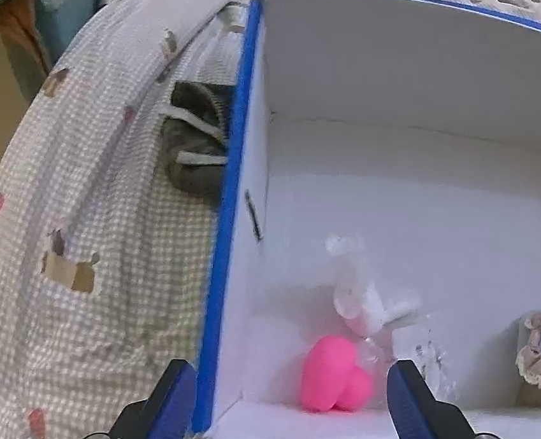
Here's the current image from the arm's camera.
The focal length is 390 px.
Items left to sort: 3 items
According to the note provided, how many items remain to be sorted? 3 items
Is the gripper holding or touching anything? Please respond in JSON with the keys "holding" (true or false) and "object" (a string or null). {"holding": false, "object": null}
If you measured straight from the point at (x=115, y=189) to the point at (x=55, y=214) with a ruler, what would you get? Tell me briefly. The distance is about 5.8 cm.
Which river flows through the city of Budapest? The Danube flows through Budapest.
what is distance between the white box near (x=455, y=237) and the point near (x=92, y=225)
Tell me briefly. Just about 28.6 cm.
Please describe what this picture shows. The picture shows a white open container with blue edging that holds a bright pink object and several white or clear plastic-like items, standing on a patterned cloth with a dark folded fabric item beside it, while two dark gripper fingers are visible at the bottom.
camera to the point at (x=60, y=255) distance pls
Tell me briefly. It's roughly 28.4 cm from the lens.
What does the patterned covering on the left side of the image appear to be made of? It appears to be made of fabric.
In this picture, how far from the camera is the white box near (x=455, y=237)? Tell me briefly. Its depth is about 26.1 cm.
